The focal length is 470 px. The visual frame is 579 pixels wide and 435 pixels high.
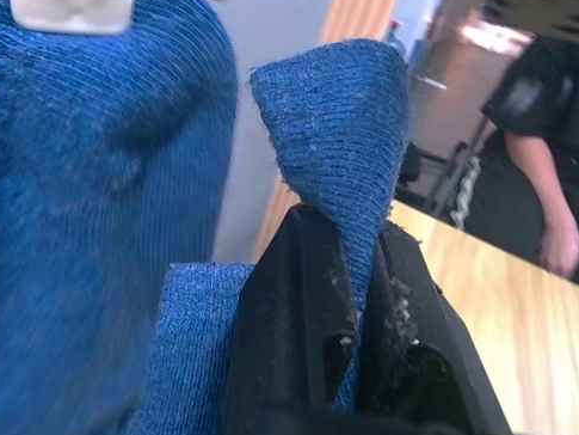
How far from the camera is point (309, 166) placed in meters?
0.080

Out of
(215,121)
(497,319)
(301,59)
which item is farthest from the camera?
(497,319)

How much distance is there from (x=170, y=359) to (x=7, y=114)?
6.0 centimetres

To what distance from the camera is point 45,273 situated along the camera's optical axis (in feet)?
0.368

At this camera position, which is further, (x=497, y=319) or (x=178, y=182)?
(x=497, y=319)

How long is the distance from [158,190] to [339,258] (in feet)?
0.223

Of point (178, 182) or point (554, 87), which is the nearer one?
point (178, 182)

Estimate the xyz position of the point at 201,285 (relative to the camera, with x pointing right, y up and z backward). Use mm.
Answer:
(-16, -12, -85)

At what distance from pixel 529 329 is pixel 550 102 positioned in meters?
0.608

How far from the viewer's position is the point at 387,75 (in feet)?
0.280

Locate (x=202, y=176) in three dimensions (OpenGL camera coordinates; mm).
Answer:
(-24, 11, -129)

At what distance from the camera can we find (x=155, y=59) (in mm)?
103

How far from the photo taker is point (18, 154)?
3.86 inches

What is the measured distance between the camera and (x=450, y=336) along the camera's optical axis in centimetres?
6.4

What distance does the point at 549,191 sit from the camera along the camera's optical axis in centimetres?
89.9

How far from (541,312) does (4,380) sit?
49.9cm

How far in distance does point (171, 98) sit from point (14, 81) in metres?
0.032

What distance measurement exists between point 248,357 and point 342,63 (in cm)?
5.4

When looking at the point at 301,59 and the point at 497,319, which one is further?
the point at 497,319

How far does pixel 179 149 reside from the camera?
0.396 ft

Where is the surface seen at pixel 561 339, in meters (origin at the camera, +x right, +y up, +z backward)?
(0.266, -0.120, -0.462)

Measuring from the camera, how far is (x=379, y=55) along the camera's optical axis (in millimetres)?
86

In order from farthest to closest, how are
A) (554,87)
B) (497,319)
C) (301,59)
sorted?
(554,87)
(497,319)
(301,59)
